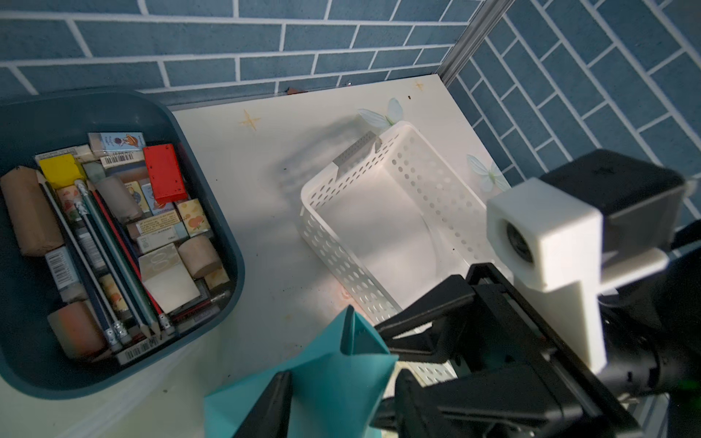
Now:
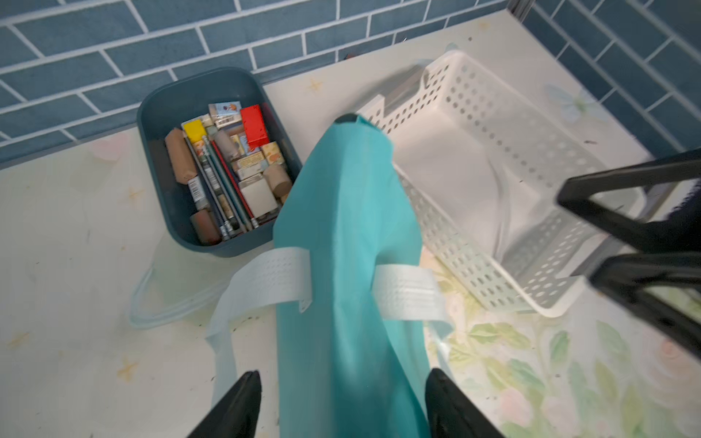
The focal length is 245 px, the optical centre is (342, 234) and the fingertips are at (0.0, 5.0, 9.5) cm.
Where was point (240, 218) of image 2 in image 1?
[140, 314]
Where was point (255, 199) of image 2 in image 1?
[165, 290]
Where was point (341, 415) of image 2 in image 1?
out of view
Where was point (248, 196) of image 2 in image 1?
[155, 288]
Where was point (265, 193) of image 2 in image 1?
[182, 280]
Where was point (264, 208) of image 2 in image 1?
[181, 300]
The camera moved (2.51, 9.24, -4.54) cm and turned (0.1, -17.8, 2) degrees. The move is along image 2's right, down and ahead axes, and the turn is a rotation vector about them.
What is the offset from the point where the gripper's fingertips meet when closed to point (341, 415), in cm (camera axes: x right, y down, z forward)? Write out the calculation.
In image 1: out of view, so can't triangulate
Depth ≈ 7.9 cm
Right of the camera ≈ 0.0 cm
Down from the camera ≈ 5.5 cm
From the fingertips = (right, down, depth) - fingertips = (0.0, 5.5, 7.9) - (0.0, 5.0, 9.5) = (0.0, 0.5, -1.6) cm
Between the fingers? yes
